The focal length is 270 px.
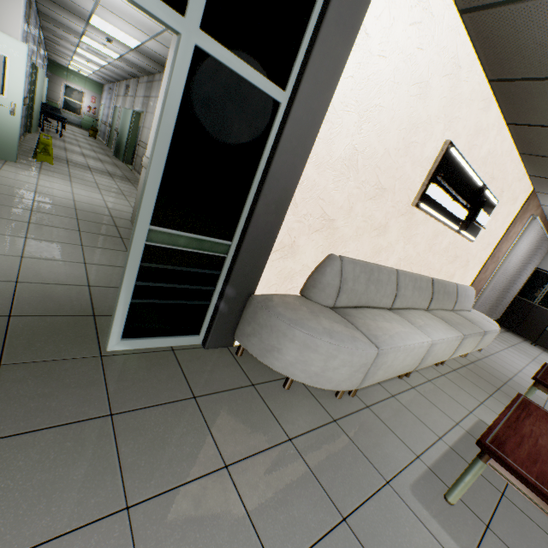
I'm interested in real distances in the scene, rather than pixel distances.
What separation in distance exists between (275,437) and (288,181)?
5.92 ft

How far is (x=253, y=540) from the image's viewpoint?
4.14ft

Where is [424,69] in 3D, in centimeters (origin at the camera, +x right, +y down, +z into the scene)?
(129, -175, 235)

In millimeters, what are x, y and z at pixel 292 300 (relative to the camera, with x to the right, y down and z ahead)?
(165, 233, 2449)

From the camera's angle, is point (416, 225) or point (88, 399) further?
point (416, 225)

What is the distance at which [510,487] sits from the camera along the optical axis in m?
2.24

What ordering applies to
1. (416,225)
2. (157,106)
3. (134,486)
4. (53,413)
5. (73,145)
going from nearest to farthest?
(134,486)
(53,413)
(416,225)
(157,106)
(73,145)

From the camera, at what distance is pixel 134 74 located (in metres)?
10.6

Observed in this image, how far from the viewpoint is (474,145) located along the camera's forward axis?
3420mm

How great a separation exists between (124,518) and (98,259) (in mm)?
2689

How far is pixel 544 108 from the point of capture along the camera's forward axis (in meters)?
2.97

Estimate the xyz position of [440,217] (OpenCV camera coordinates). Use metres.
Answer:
(2.20, -0.75, 3.62)

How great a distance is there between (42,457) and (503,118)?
17.6 feet

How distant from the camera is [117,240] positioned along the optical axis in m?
3.84

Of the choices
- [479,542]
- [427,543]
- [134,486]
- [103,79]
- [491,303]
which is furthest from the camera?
[103,79]

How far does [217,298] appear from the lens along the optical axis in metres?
2.29

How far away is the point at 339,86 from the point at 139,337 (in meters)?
2.36

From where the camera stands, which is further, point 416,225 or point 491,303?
point 491,303

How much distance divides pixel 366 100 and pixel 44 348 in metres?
2.92

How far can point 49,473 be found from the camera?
1.21 m

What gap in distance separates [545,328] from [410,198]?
8.89 m

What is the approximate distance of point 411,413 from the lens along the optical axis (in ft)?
8.75

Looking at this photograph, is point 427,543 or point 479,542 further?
point 479,542
